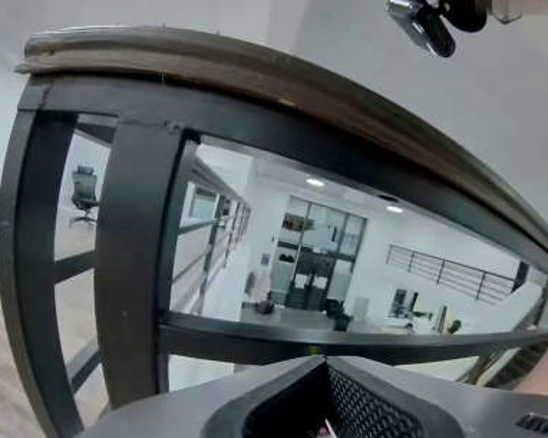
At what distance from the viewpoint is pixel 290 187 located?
8.144 metres

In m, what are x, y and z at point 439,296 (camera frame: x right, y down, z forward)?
(5.160, 2.375, 5.252)

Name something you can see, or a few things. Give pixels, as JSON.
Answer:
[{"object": "handrail", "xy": [287, 78]}]

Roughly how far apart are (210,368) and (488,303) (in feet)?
21.478

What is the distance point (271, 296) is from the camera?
8535mm

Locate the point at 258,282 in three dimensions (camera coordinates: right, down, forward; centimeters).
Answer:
(-60.3, 232.0, 788.4)

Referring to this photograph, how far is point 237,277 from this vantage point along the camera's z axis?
8.255 ft

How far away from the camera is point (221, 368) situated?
962mm

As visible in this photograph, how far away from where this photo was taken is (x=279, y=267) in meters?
8.509

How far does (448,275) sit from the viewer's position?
17.072 feet

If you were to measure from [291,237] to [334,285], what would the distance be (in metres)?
2.860

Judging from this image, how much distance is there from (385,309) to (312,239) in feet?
16.527

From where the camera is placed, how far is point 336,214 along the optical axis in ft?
28.617

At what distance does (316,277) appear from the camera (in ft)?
28.546
